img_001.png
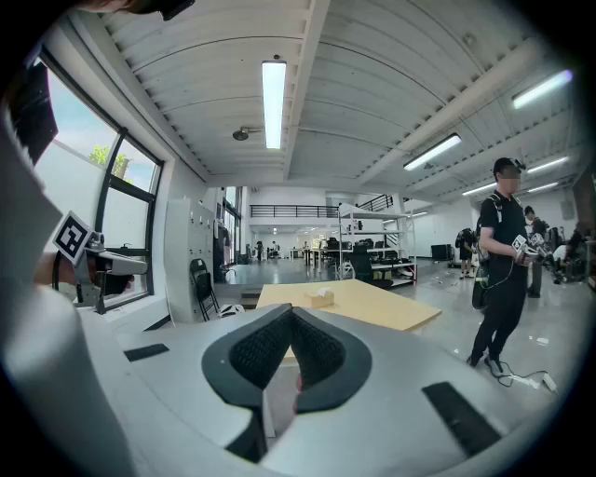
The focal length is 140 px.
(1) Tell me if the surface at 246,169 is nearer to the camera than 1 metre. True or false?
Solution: false
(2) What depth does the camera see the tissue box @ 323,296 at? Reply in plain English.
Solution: The picture puts the tissue box @ 323,296 at a depth of 0.79 metres.
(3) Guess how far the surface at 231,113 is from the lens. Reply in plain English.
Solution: The depth at the surface at 231,113 is 1.34 metres.
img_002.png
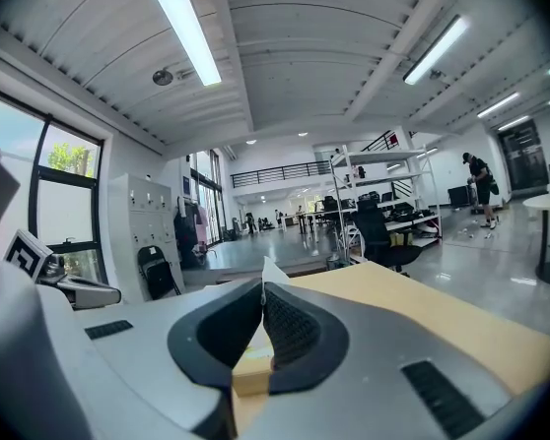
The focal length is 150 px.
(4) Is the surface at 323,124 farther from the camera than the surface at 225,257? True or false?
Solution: false
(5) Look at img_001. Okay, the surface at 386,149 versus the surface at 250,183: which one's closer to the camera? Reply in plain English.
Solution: The nearer to the camera, of the surface at 386,149 and the surface at 250,183, is the surface at 386,149.
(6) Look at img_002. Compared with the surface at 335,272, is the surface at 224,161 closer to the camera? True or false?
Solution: false
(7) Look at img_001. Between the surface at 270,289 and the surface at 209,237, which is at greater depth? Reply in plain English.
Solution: For the surface at 270,289 versus the surface at 209,237, the deeper object is the surface at 209,237.
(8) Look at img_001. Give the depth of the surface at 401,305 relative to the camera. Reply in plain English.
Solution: The surface at 401,305 is at a depth of 0.68 metres.
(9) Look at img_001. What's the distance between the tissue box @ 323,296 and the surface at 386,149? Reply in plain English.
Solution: The direct distance between the tissue box @ 323,296 and the surface at 386,149 works out to 2.76 metres.
